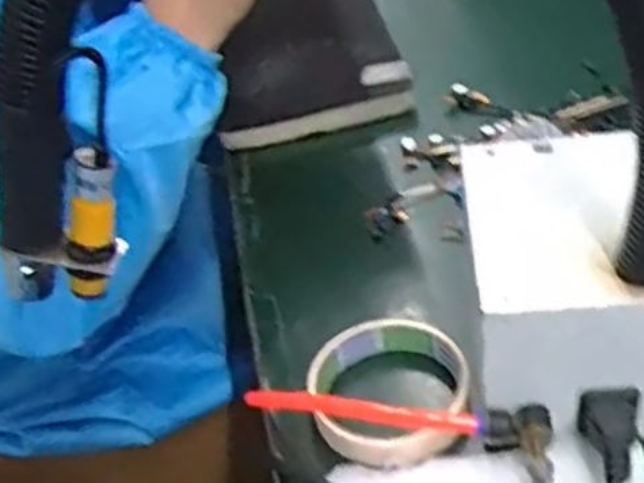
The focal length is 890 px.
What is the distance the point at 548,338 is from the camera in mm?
404

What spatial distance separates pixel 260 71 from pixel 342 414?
0.367m

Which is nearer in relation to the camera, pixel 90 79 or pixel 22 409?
pixel 90 79

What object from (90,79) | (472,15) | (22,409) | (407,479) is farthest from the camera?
(472,15)

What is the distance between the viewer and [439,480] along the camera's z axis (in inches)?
17.42

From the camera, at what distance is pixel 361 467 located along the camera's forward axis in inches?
17.74

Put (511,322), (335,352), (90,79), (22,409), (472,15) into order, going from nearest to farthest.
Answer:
(90,79)
(511,322)
(335,352)
(22,409)
(472,15)

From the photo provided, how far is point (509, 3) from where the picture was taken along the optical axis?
1.027 m

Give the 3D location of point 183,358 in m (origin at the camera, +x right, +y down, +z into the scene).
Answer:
(-0.116, 0.099, 0.755)

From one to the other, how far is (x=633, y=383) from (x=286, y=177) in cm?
33.5

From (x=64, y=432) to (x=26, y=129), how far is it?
1.337ft

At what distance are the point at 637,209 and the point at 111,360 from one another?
476 mm

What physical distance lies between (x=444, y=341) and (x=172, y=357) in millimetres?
319

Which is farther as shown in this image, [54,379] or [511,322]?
[54,379]

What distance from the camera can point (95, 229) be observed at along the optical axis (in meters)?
0.387

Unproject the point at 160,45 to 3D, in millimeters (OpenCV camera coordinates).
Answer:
(-93, -113, 527)

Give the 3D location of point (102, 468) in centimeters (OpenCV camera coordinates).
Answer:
(-21.1, 21.8, 86.8)

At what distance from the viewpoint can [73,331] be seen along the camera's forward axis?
1.827ft

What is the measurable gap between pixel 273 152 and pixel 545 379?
0.337 metres

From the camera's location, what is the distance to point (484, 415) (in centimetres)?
43.8

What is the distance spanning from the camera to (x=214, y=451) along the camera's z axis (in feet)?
2.926

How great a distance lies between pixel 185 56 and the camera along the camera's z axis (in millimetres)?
533
